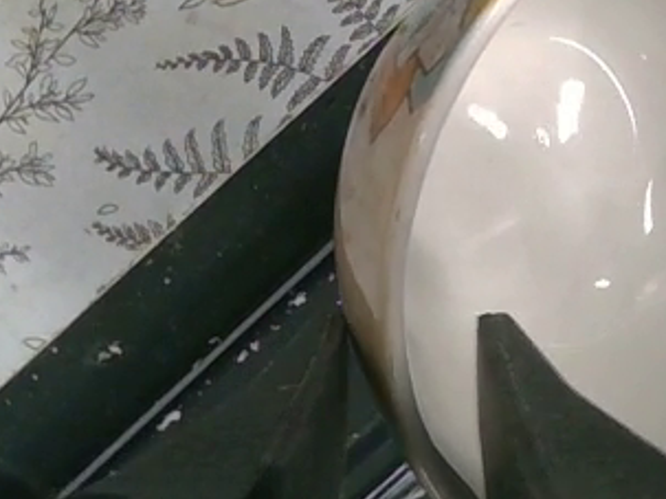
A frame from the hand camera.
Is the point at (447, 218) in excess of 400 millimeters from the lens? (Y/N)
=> N
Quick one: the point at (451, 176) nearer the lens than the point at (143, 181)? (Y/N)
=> Y
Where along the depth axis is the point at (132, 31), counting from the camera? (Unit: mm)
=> 246 millimeters
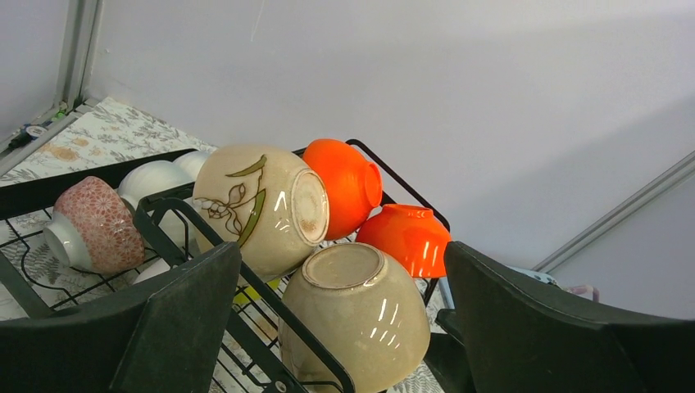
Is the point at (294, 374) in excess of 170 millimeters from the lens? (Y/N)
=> Y
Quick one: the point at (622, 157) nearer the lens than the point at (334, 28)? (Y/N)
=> N
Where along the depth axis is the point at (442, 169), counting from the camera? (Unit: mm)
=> 794 millimeters
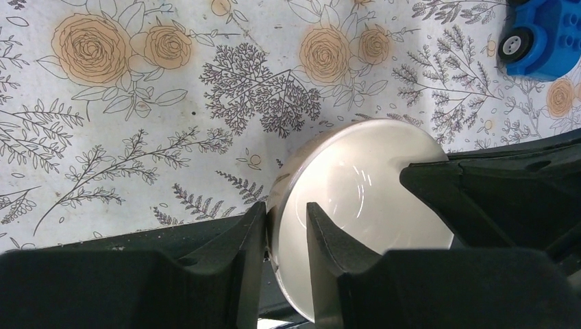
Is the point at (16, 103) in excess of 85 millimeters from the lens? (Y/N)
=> Y
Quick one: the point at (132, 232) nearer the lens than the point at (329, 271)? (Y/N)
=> N
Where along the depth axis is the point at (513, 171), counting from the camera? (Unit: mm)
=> 127 millimeters
